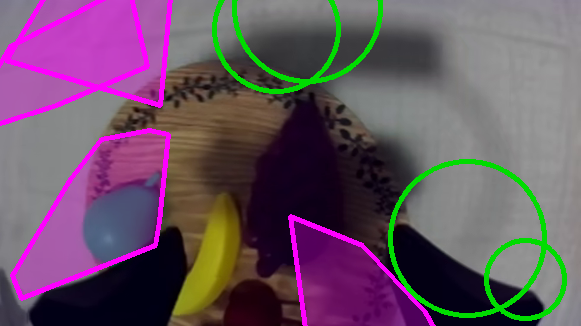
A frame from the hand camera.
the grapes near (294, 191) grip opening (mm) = 60
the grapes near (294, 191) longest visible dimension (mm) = 98
